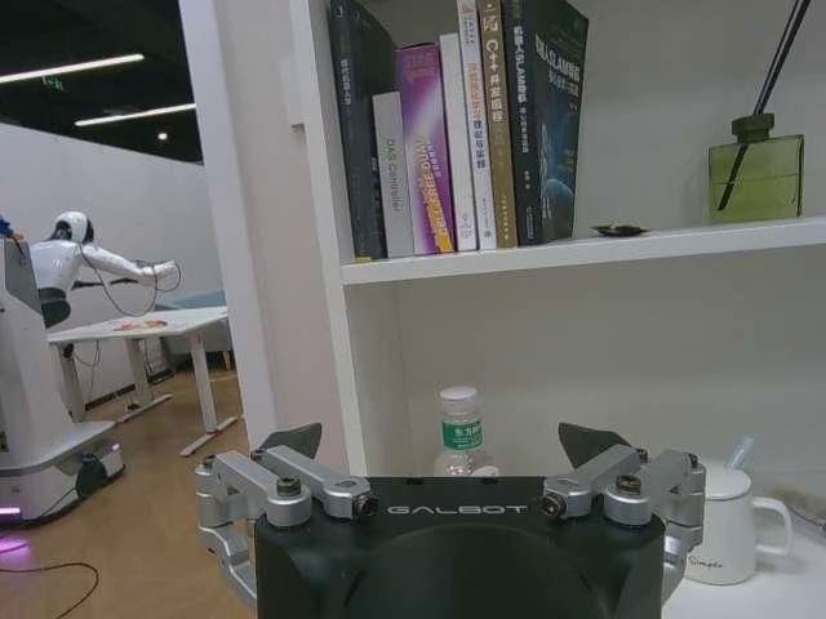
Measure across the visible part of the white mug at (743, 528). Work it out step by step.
Real span ≈ 9.7 cm
Edges: (734, 584), (751, 483)
Apparent span = √((751 − 734)² + (584 − 483)²) = 102 px
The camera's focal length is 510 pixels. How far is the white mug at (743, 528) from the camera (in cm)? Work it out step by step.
Depth = focal length × real span / apparent span = 510 × 9.7 / 102 = 48.5 cm
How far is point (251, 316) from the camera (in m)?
0.745
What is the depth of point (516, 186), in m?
0.478
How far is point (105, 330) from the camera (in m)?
3.191
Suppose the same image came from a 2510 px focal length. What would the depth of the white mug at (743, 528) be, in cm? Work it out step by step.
Depth = focal length × real span / apparent span = 2510 × 9.7 / 102 = 238.7 cm
